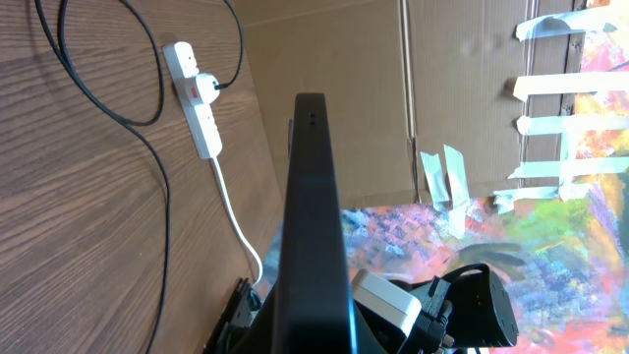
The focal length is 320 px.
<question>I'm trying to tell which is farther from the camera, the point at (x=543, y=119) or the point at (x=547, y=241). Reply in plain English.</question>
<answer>Looks like the point at (x=547, y=241).</answer>
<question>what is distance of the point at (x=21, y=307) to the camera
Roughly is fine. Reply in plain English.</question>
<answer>About 284 millimeters from the camera.</answer>
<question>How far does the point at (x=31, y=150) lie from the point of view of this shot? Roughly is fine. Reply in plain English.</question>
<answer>I'd estimate 307 millimeters.</answer>
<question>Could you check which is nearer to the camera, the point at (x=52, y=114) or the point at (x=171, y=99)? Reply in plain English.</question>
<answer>The point at (x=52, y=114).</answer>
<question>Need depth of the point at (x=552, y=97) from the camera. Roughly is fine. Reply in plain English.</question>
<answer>Somewhere near 845 millimeters.</answer>
